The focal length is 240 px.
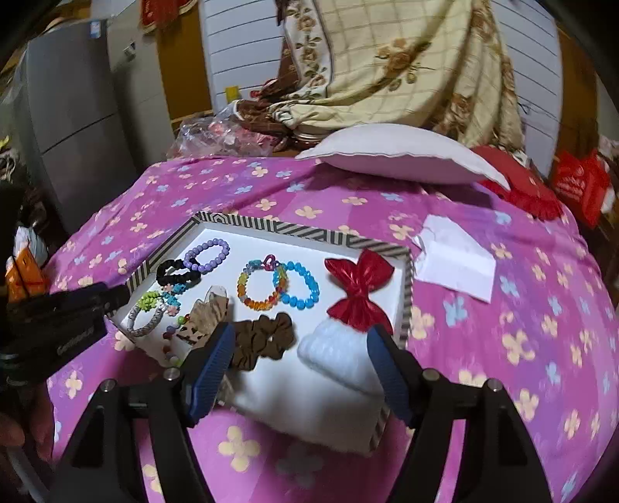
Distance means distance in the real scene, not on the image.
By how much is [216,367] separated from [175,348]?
0.175 m

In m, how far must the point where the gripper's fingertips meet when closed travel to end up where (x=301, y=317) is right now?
0.121

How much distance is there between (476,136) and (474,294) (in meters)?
0.756

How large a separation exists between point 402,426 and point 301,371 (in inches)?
4.24

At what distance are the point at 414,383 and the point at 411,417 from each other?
0.042 ft

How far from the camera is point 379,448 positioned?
0.144m

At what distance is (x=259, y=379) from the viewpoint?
200 mm

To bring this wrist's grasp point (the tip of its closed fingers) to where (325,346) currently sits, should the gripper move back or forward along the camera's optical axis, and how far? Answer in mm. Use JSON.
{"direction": "forward", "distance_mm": 49}

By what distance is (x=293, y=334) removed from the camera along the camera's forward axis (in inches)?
8.43

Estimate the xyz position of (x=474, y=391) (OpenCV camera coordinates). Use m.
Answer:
(0.065, 0.047, 0.060)

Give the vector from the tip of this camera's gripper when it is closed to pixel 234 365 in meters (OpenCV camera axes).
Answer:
(-0.060, 0.055, 0.067)

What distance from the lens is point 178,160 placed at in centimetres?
69.5

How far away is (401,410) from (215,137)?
3.191 ft

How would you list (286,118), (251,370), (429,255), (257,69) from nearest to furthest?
1. (251,370)
2. (429,255)
3. (286,118)
4. (257,69)

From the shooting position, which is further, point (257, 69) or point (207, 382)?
point (257, 69)

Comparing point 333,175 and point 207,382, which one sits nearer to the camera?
point 207,382

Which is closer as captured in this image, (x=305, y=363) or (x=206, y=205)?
(x=305, y=363)

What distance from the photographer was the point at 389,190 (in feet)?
1.467

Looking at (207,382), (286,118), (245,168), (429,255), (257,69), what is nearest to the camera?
(207,382)

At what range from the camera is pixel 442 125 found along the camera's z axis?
61.2 cm

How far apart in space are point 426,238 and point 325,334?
0.754 feet

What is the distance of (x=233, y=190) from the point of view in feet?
1.620

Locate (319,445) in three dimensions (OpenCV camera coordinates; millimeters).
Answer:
(17, 149, 153)

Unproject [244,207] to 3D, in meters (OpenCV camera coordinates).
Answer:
(-0.101, -0.107, 0.427)

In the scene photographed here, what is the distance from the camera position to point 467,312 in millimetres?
221

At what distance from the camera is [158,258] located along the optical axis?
12.01 inches

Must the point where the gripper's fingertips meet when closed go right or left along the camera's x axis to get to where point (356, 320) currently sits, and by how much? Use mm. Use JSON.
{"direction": "right", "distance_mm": 54}
